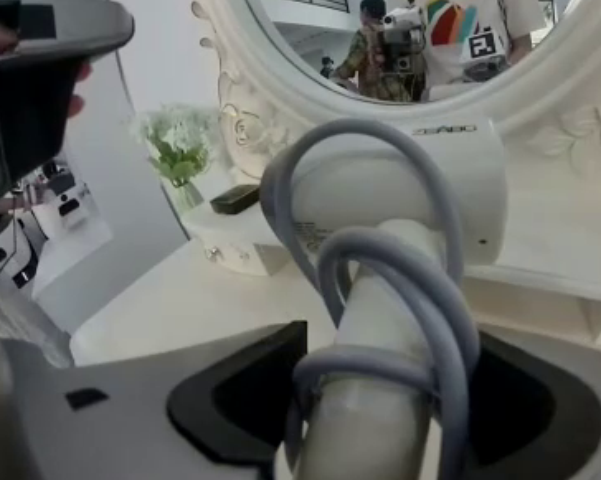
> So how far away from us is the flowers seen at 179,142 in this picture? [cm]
39.7 cm
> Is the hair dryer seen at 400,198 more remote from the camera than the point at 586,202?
No
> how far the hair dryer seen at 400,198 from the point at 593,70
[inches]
8.4 in
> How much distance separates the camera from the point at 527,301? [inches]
7.1 in
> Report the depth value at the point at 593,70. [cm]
7.6 cm
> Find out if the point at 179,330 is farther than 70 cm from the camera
No
